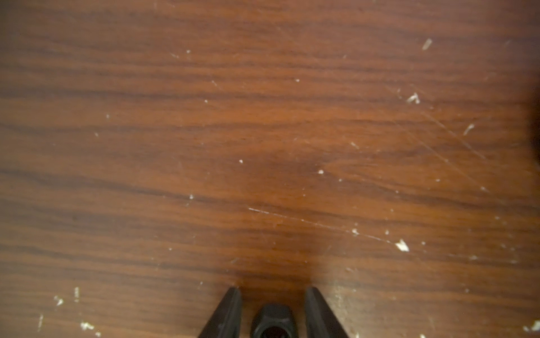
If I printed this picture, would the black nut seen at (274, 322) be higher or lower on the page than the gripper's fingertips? lower
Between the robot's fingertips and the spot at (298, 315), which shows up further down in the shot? the spot at (298, 315)
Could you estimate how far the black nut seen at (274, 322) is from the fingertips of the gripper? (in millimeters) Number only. 14
